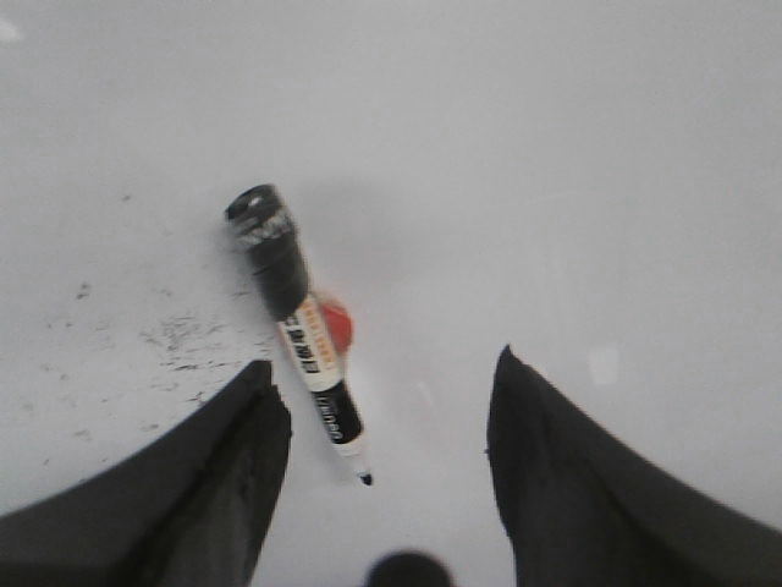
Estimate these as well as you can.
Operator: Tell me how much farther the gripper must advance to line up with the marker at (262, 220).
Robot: around 98 mm
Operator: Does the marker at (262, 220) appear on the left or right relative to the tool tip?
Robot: left
